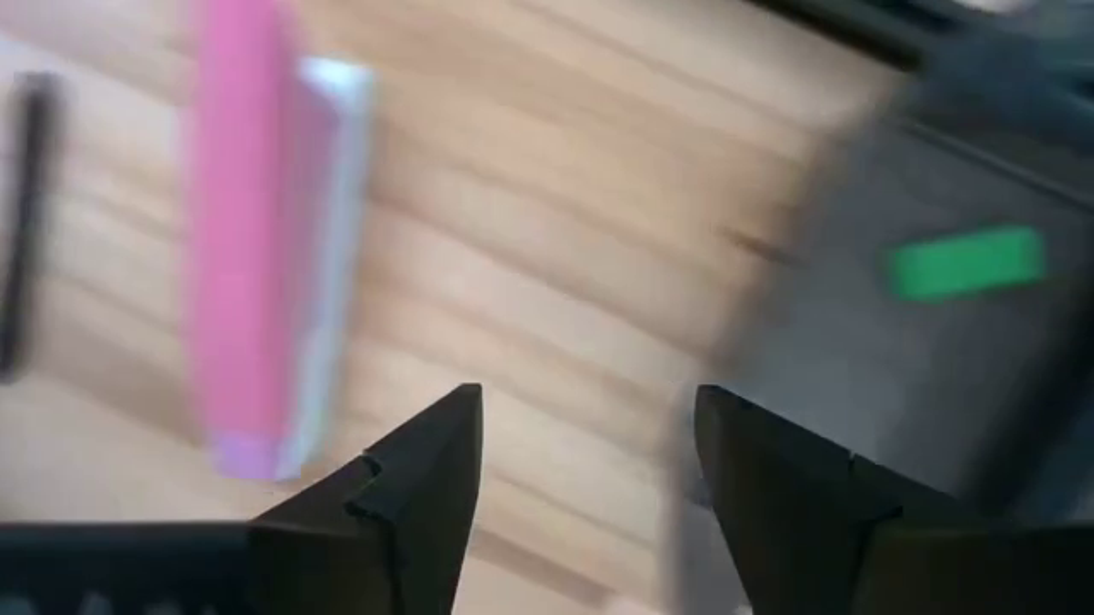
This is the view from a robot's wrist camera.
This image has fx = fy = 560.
Width of the green eraser at (966,265) greater than 0.046 metres? Write 1 for yes and 0 for no.
0
